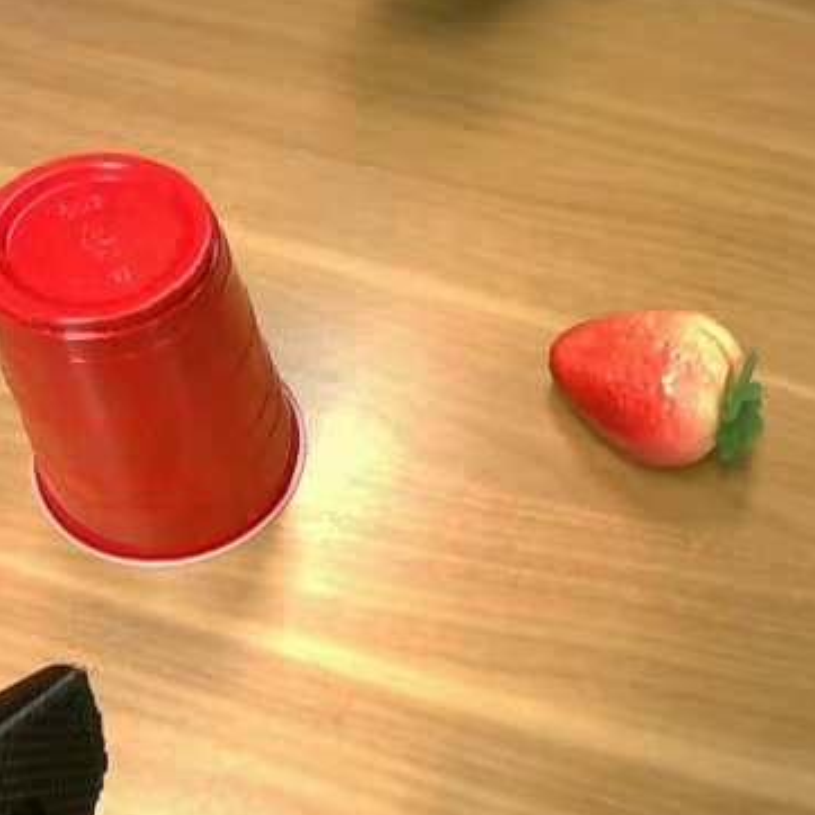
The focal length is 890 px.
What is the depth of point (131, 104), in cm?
41.3
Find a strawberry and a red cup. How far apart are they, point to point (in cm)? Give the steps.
Strawberry: at (658, 379), depth ≈ 31.5 cm
Red cup: at (156, 408), depth ≈ 24.7 cm
Gap in the image plane ≈ 15.3 cm
Depth gap = 31.5 − 24.7 = 6.8 cm
Straight-line distance = √(gap in the image plane² + depth gap²) = √(15.3² + 6.8²) = 16.7 cm
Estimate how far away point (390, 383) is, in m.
0.352
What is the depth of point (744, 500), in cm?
34.6
